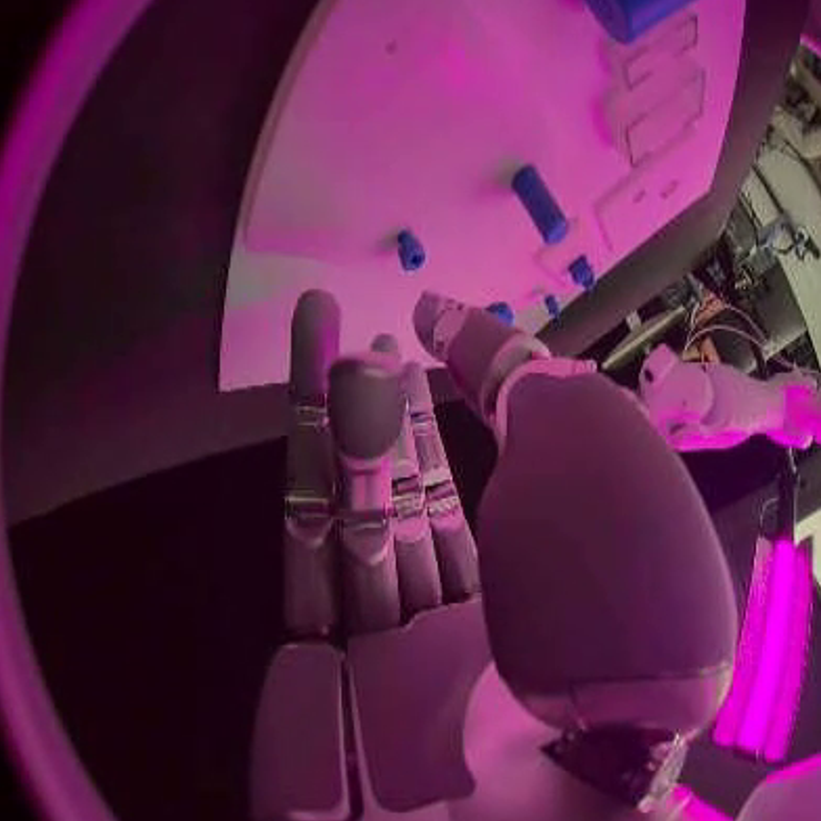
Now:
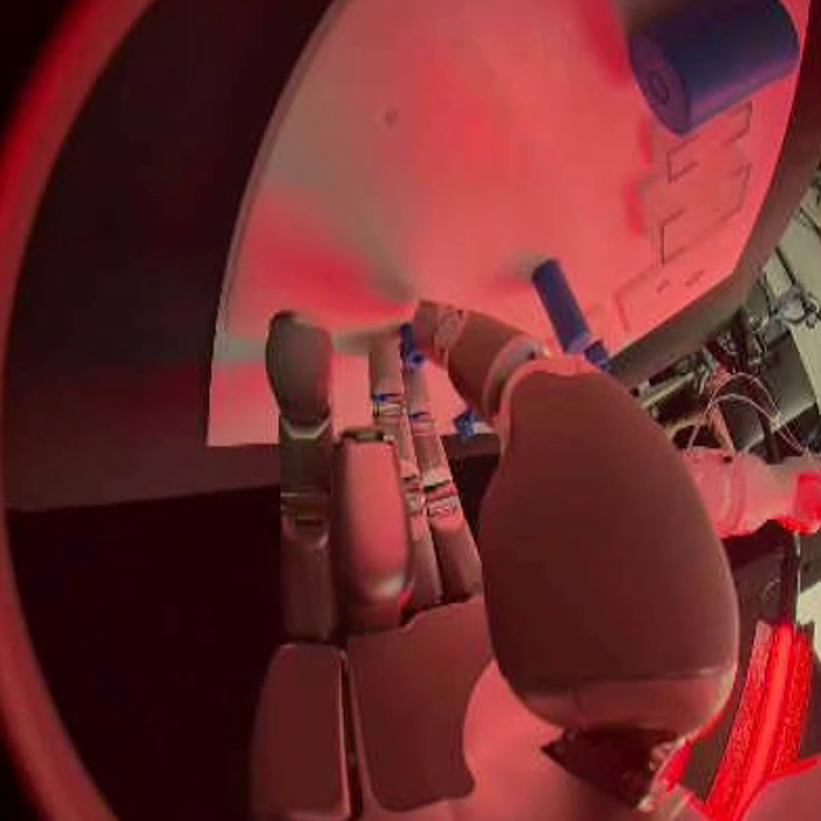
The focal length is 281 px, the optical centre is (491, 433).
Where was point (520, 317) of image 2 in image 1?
[506, 225]
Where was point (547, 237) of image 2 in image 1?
[525, 147]
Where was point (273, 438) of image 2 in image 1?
[285, 378]
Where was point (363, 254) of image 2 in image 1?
[368, 168]
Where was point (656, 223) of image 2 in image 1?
[622, 129]
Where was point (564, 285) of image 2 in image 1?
[543, 189]
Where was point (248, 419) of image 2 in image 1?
[259, 355]
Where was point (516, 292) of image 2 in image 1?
[500, 199]
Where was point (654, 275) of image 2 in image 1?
[629, 185]
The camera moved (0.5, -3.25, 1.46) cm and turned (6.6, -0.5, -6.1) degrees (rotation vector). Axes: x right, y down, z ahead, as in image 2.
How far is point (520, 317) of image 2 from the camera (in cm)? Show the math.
Same point in image 1: (506, 225)
Lens distortion: too large to triangulate
Depth ≈ 17.7 cm
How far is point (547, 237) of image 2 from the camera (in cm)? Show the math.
Same point in image 1: (525, 147)
Lens distortion: too large to triangulate
Depth ≈ 12.7 cm
